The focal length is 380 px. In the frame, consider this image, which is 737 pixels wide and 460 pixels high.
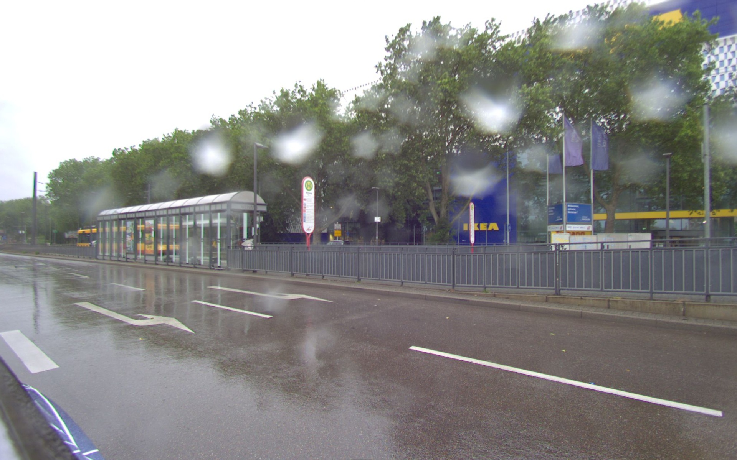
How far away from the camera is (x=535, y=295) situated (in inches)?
289

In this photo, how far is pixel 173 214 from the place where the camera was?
59.0 feet

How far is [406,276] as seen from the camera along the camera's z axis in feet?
30.8

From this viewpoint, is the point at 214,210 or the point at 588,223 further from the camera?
the point at 588,223

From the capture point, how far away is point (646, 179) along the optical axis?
29.9 m

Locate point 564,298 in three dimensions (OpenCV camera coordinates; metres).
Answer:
(3.67, 1.24, 6.98)

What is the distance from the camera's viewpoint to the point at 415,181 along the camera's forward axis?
31.6m

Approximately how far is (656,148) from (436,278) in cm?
2852

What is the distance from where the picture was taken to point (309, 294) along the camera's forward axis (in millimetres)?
11661

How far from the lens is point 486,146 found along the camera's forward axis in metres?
27.7

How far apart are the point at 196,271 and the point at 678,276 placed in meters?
14.8

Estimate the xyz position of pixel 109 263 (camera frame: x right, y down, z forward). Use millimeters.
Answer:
(-15008, 1988, 22740)

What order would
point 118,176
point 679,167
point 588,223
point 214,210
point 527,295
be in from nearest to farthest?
point 527,295, point 214,210, point 679,167, point 588,223, point 118,176

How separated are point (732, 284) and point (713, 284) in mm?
213

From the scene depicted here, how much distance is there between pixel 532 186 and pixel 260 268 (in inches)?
1178

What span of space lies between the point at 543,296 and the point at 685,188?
33794 mm

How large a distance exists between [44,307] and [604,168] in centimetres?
3495

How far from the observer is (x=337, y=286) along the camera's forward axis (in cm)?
998

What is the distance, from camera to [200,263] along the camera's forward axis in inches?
636

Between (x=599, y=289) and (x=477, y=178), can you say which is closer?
(x=599, y=289)

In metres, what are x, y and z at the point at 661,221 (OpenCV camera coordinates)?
(35.91, -0.83, 45.98)

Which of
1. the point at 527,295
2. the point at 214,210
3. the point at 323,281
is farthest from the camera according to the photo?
the point at 214,210

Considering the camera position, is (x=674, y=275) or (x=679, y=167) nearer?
(x=674, y=275)
